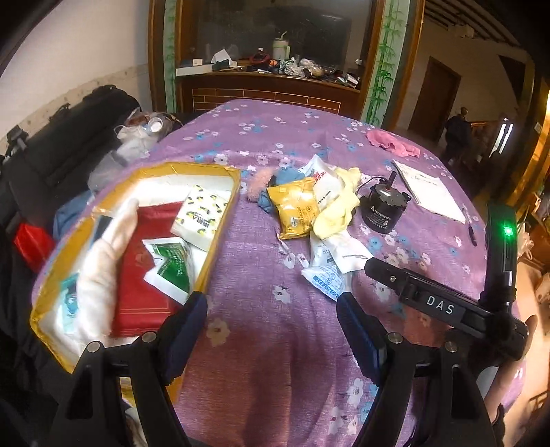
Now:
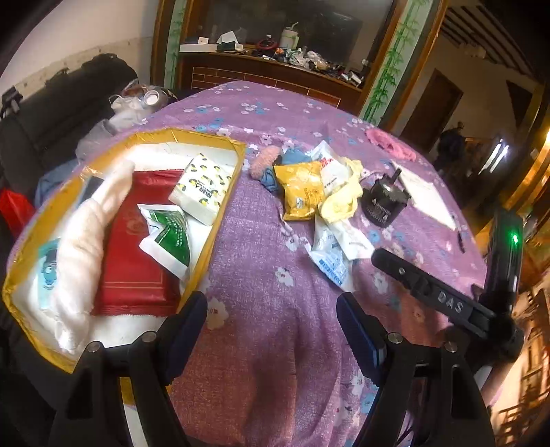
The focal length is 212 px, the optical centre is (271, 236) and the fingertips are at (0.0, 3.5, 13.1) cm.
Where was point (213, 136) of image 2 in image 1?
[209, 165]
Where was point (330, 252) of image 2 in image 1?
[324, 267]
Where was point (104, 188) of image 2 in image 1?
[112, 228]
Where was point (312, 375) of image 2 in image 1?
[308, 386]
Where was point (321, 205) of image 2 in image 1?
[314, 222]
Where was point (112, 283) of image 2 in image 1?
[126, 310]
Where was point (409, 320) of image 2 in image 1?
[414, 325]
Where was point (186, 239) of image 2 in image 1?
[186, 268]
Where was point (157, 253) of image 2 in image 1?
[161, 284]
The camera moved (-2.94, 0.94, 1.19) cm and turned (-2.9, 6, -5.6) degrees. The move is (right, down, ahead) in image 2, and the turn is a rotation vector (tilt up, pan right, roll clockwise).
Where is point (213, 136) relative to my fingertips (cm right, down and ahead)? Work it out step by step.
In image 1: (209, 165)
Lens distortion: too large to triangulate
Depth by eye ~ 25.8 cm
Right of the camera ~ -8.0 cm
Down from the camera ~ -13.7 cm
From the fingertips = (right, down, depth) - fingertips = (-8.0, -13.7, 25.8) - (0.0, 3.5, 13.1) = (-8.0, -17.2, 12.7) cm
Between the fingers? no
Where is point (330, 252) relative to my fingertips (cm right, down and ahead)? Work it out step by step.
In image 1: (324, 267)
Lens distortion: small
Without the rotation = (324, 267) rotated by (2.9, -6, 5.6) degrees = (298, 259)
Parallax in x = 298 - 330 = -32 px
Pixels from centre = 298 - 271 = 27 px
Depth = (focal length * move right - pixels from centre * move ahead) / parallax = (212 * (-2.94) - 27 * 1.19) / (-32) = (-623.28 - 32.13) / (-32) = -655.41 / (-32) = 20.5 cm
Right of the camera ~ 5.9 cm
Down from the camera ~ 1.5 cm
From the fingertips = (right, down, depth) - fingertips = (5.9, 1.5, 20.5) - (0.0, 3.5, 13.1) = (5.9, -2.0, 7.4) cm
Between the fingers? no
